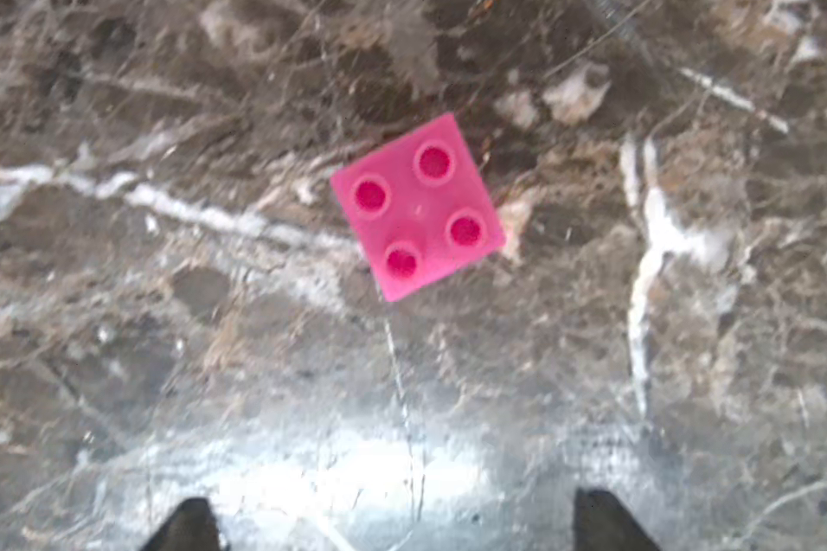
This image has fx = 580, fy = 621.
- depth at the pink brick seen at (418,208): 14 cm
- the pink brick seen at (418,208) breadth: 3 cm
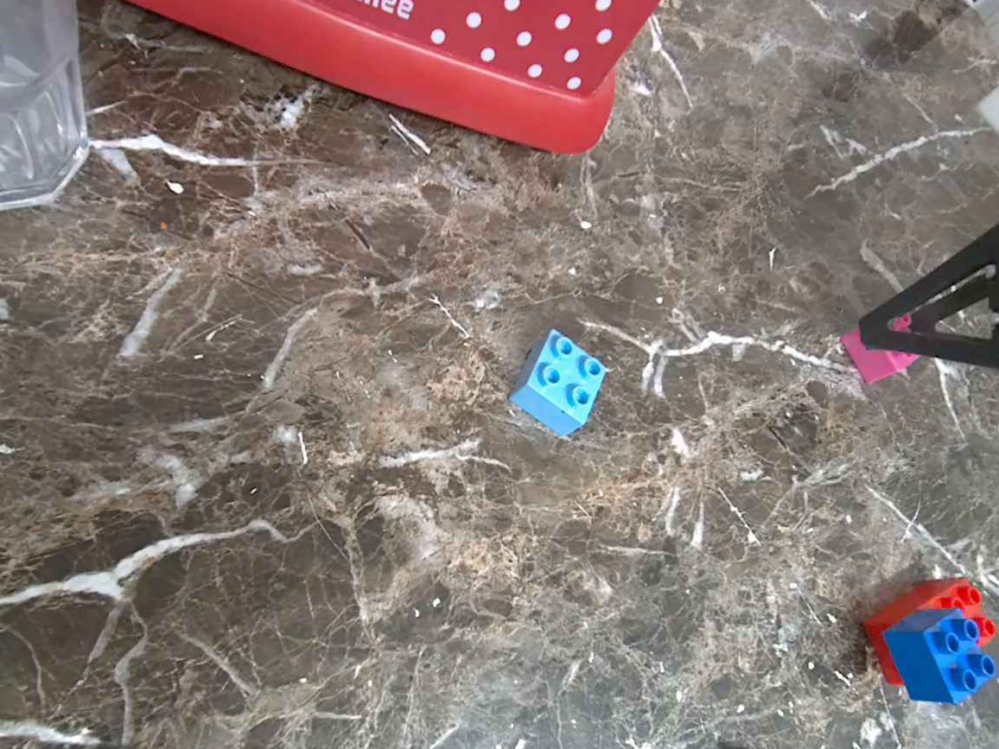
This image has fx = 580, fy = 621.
- depth at the light blue brick seen at (561,384): 26 cm
- the light blue brick seen at (561,384) breadth: 4 cm
